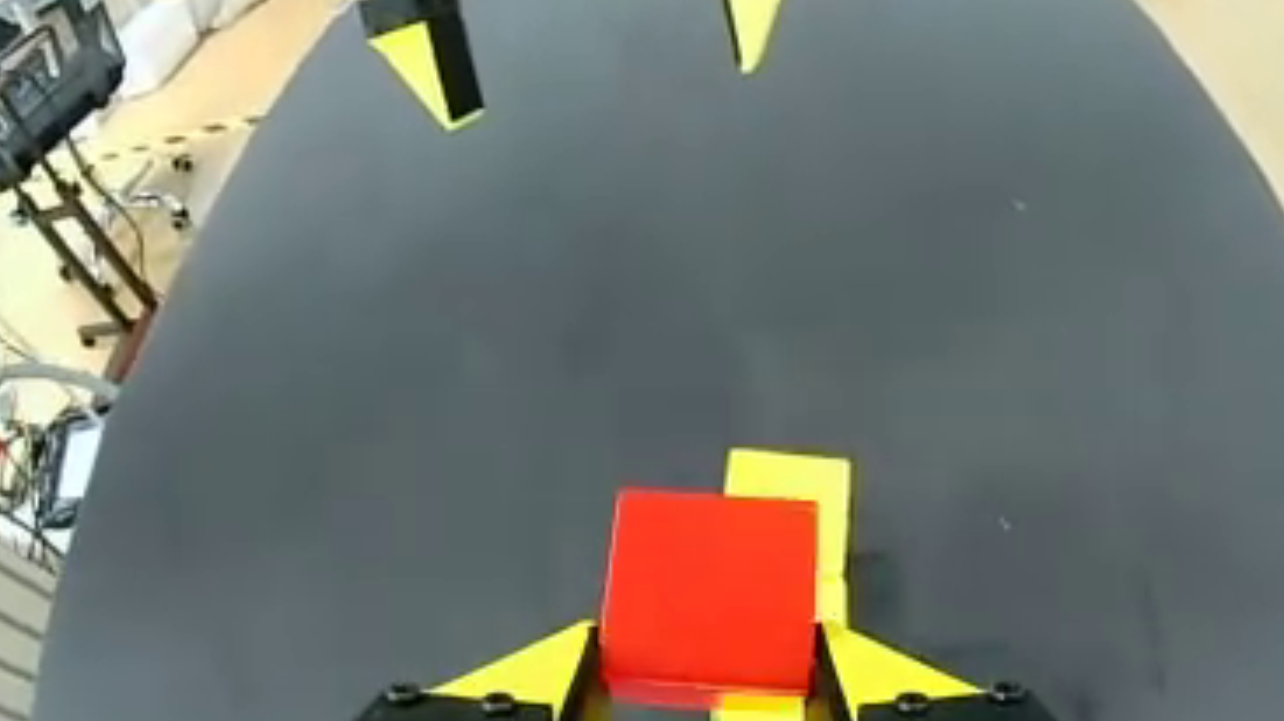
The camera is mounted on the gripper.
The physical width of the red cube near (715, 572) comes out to 1.2 in.
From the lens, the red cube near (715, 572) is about 4.1 in away.
